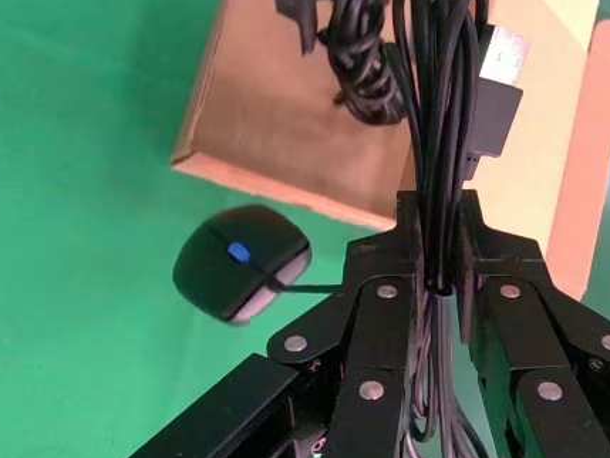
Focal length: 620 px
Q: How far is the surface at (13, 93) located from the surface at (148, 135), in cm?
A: roughly 7.6 centimeters
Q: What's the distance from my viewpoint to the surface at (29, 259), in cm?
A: About 38.9 centimeters from the camera.
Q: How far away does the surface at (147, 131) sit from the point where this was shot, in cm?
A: I'd say 40.9 centimeters.
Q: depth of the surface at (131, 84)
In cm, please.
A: Close to 40.4 centimeters.
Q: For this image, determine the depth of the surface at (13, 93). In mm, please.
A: 381 millimeters or so.
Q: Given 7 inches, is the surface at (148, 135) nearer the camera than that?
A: No.
